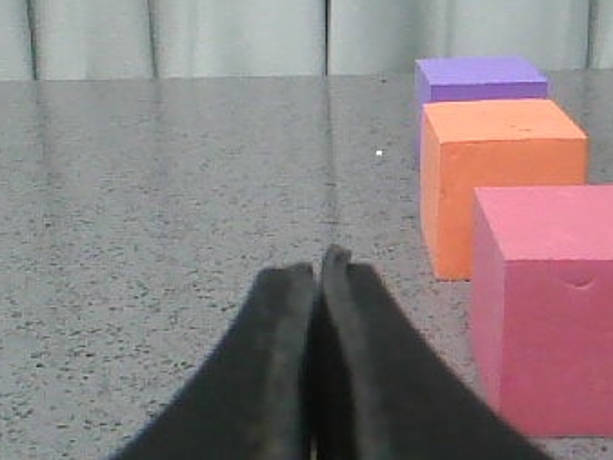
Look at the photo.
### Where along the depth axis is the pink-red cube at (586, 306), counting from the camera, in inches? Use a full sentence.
The camera is separated from the pink-red cube at (586, 306) by 10.5 in.

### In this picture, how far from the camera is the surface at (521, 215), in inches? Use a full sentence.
The z-distance from the camera to the surface at (521, 215) is 11.4 in.

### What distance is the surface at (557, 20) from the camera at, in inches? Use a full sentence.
The distance from the camera to the surface at (557, 20) is 27.5 in.

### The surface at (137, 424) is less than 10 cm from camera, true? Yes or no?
no

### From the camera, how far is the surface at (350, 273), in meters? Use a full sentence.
The z-distance from the camera to the surface at (350, 273) is 0.116 m.

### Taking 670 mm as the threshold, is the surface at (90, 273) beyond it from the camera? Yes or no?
no

